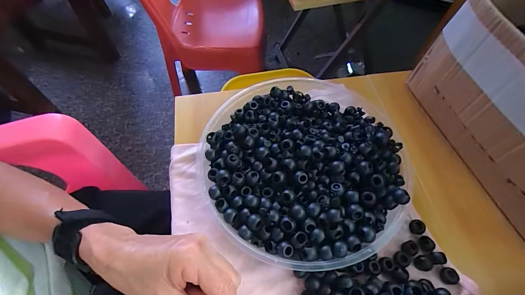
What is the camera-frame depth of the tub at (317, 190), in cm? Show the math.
Edges: (200, 171), (412, 171)
Physical span across the view ≈ 25.0 cm
Span in pixels = 412 - 200 = 212 px
Focal length ≈ 270 px
Depth = focal length · physical span / span in pixels = 270 · 25.0 / 212 = 31.8 cm
